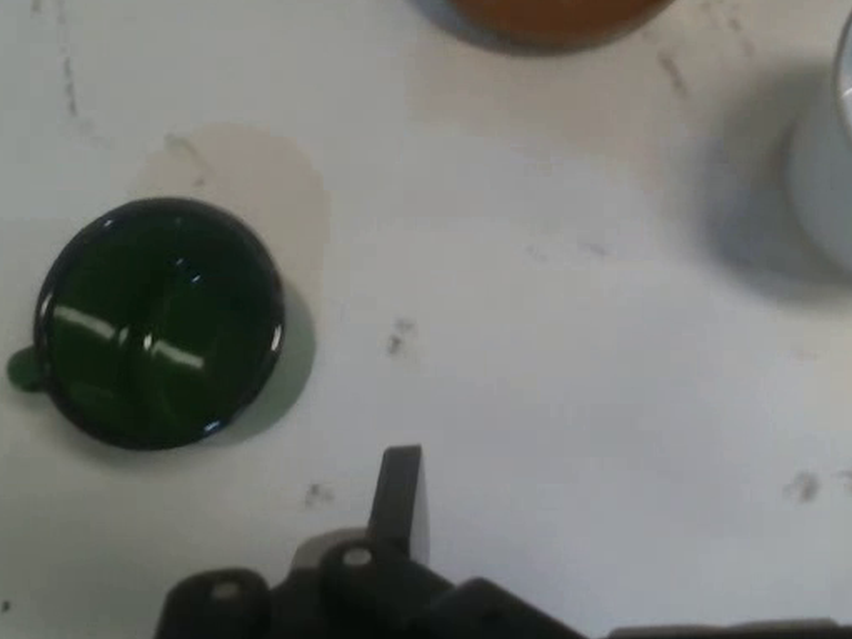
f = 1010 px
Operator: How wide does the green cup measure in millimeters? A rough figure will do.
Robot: The green cup has a width of 87 millimetres.
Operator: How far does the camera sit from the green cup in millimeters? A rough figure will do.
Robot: In this image, the depth of the green cup is roughly 403 millimetres.
